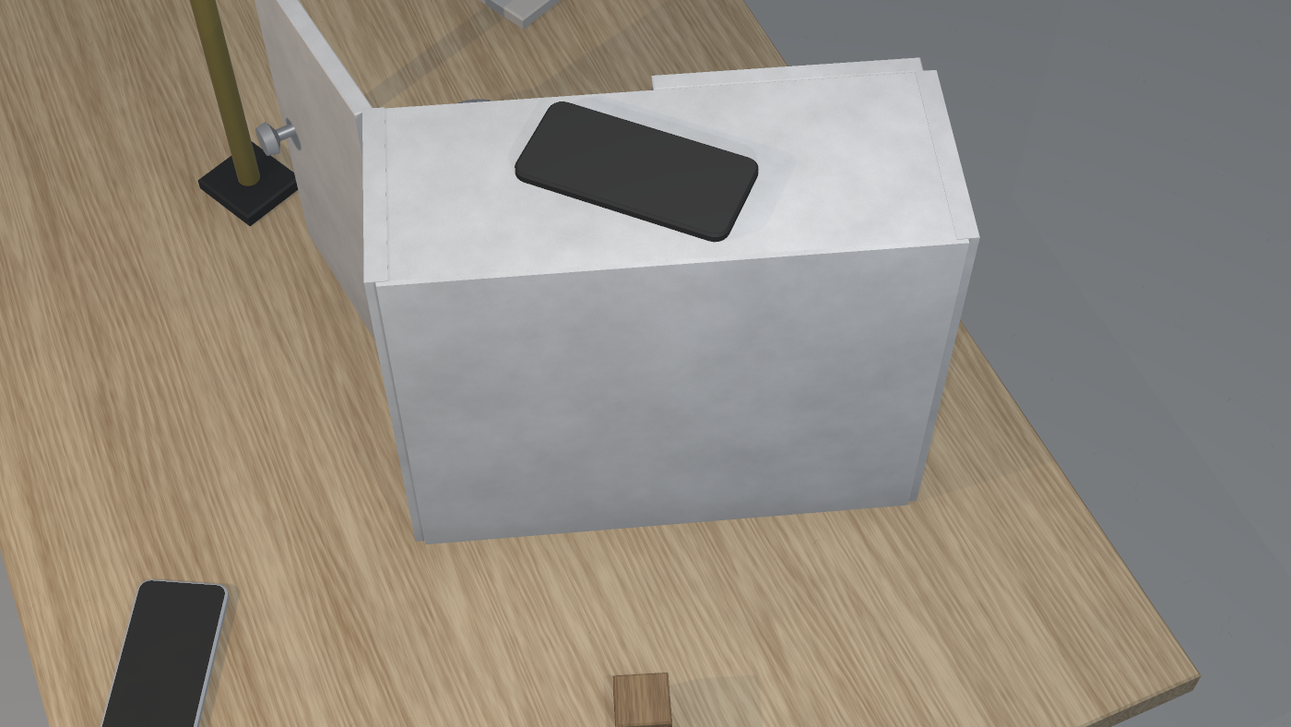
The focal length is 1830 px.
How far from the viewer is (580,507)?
1.429 m

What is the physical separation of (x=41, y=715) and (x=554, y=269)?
1.163 meters

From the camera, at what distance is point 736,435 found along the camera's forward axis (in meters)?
1.364

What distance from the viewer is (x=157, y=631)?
139.8cm

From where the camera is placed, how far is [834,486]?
143.9 cm

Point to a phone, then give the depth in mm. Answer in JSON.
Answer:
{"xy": [637, 171], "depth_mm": 1226}

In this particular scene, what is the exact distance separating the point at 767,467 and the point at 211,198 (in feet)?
1.947

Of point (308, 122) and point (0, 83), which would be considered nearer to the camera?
point (308, 122)

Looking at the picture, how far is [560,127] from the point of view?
49.13 inches

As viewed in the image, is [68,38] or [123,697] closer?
[123,697]

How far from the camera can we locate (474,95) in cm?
173.3

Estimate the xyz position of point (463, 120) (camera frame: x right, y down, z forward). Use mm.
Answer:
(-126, -168, 1263)

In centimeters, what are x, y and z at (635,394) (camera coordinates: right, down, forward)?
(-0.7, 2.2, 130.8)

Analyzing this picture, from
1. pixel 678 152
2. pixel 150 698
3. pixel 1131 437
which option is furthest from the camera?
pixel 1131 437

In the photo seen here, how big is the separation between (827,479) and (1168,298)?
1131 millimetres

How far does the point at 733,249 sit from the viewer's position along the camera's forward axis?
3.929 feet

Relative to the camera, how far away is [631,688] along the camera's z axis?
1.336 metres

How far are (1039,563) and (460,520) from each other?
456mm
